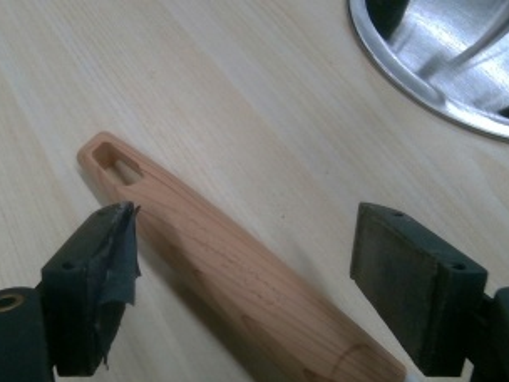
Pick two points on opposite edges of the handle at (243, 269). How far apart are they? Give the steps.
Real size ≈ 2.3 cm
Edge pixels: (211, 306), (263, 247)
Apparent size = sqrt((263 - 211)^2 + (306 - 247)^2) = 79 px
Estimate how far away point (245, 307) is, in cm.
9.9
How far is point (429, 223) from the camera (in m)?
0.133
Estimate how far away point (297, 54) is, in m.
0.166
